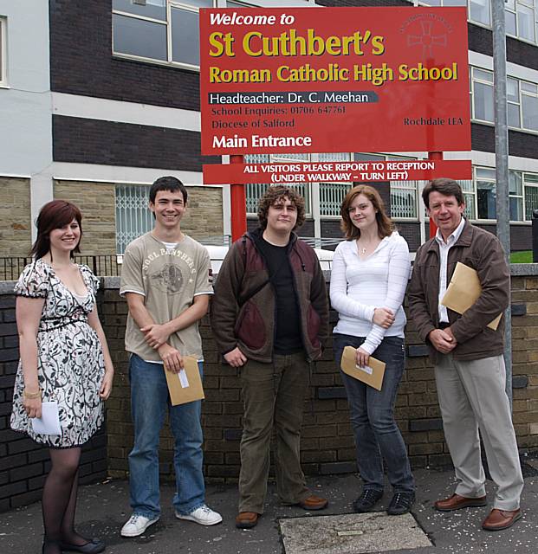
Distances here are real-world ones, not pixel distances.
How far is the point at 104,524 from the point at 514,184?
22.0 meters

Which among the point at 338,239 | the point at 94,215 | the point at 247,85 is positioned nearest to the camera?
the point at 247,85

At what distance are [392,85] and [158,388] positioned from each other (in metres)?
3.45

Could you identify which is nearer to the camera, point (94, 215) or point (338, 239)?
point (94, 215)

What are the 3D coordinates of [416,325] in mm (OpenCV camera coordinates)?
(909, 302, 4004)

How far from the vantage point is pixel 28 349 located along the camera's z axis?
3.29 metres

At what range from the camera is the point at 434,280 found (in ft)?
12.9

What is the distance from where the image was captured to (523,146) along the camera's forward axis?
23062 mm

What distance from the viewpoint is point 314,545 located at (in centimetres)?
360

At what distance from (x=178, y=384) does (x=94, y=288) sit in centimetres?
73

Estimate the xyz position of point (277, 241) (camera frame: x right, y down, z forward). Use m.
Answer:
(0.05, -0.22, 4.01)

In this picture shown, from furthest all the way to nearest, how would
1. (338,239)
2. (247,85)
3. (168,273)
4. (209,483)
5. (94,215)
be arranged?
(338,239)
(94,215)
(247,85)
(209,483)
(168,273)

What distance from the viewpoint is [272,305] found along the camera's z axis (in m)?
3.89

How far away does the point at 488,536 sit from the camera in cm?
363

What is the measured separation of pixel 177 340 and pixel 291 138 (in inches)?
96.2

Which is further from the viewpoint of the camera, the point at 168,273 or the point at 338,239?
the point at 338,239

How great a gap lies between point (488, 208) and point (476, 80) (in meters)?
4.25

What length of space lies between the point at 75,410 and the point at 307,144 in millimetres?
3186

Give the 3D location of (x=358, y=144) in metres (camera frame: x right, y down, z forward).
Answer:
(0.77, -1.15, 5.62)

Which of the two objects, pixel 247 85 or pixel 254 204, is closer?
pixel 247 85

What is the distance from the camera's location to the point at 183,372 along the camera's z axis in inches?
148

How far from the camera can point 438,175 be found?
5.70m

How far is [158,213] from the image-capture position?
151 inches
